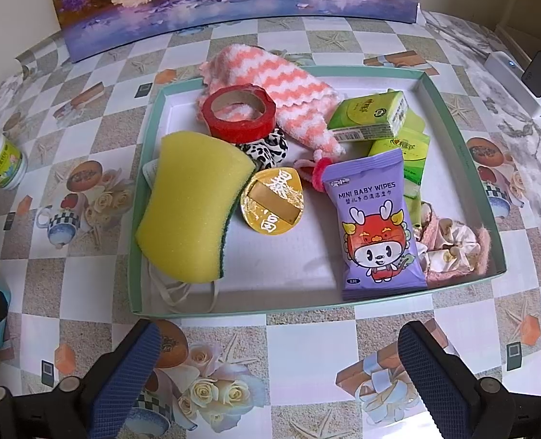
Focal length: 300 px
Find the distance between the red tape roll seen at (238, 114) and the camera. (in inches) Round it.

9

Seen from the camera, which is farther off, the scrunchie seen at (459, 249) or the pink-and-white cloth seen at (286, 85)?

pink-and-white cloth

Is the teal-rimmed tray seen at (459, 138) more distant from the camera than 4.6 inches?

yep

How much distance separates the camera from the spot at (397, 414)? (in inches) Round it.

7

How far is the gold lid seen at (274, 201) from me, looking through this camera? (in inches) Round it.

8

From where this photo was taken, how far away is the spot at (464, 228)? (in inches) Round it.

8

Compute the depth of the yellow sponge seen at (195, 206) in camera coordinates. (in inches) Round it.

7

